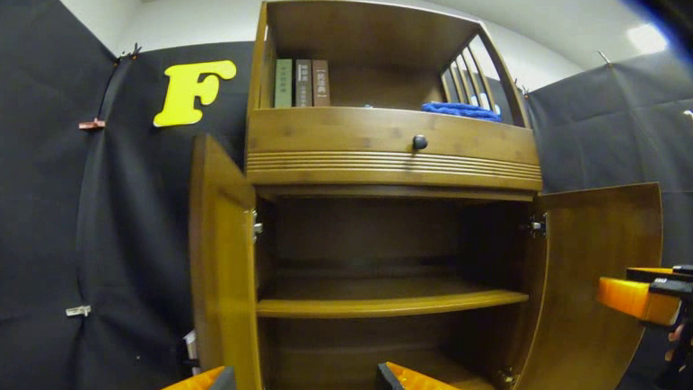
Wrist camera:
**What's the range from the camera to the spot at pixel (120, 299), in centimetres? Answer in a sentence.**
From the viewpoint of this photo, the spot at pixel (120, 299) is 71.0 centimetres away.

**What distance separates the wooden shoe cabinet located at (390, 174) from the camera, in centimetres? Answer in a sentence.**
The range from the camera to the wooden shoe cabinet located at (390, 174) is 47.9 centimetres.

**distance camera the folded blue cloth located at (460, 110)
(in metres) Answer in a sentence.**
From the lens, the folded blue cloth located at (460, 110) is about 0.618 metres away.

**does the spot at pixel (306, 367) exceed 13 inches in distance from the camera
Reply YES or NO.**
YES

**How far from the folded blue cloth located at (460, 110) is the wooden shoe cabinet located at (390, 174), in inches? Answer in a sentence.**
The vector from the wooden shoe cabinet located at (390, 174) to the folded blue cloth located at (460, 110) has a length of 12.1 inches.

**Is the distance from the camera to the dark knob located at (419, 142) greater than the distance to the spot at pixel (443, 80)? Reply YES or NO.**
NO

